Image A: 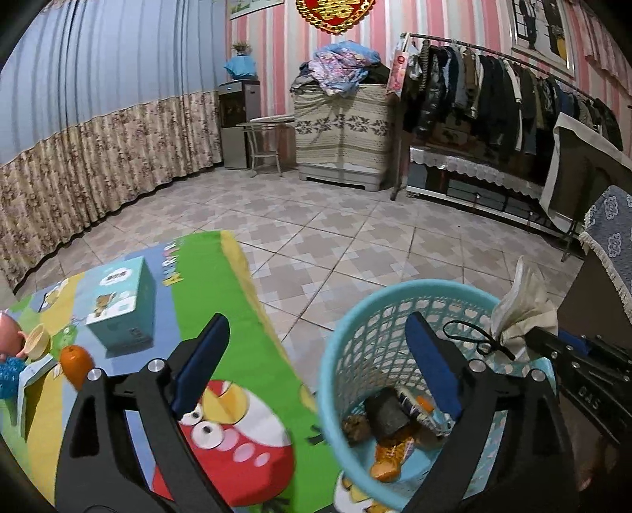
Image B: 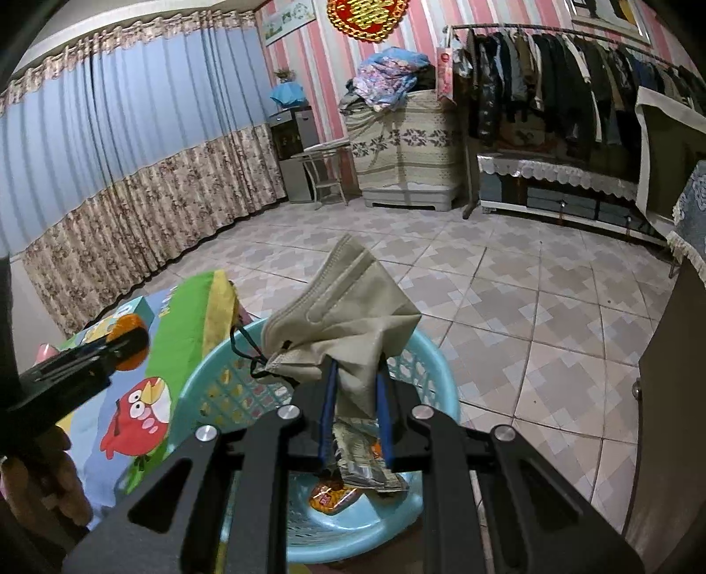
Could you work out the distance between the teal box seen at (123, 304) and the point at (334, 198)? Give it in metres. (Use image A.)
About 1.69 m, straight-line.
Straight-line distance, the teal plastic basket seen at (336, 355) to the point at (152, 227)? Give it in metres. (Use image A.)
~1.78 m
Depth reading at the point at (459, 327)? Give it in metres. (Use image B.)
Looks like 0.90 m.
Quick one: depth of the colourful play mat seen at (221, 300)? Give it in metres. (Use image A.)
About 0.27 m.
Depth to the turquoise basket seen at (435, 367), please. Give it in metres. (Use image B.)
Depth: 0.21 m.
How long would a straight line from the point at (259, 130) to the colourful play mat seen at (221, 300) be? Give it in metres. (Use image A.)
Somewhere around 2.42 m.
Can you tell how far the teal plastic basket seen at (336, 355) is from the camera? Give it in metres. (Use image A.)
Somewhere near 0.19 m.
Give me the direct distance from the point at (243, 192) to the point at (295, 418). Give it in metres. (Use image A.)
About 1.96 m, straight-line.
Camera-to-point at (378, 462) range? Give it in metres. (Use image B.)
I'd estimate 0.30 m.
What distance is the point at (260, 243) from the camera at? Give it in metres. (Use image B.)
The depth is 2.01 m.
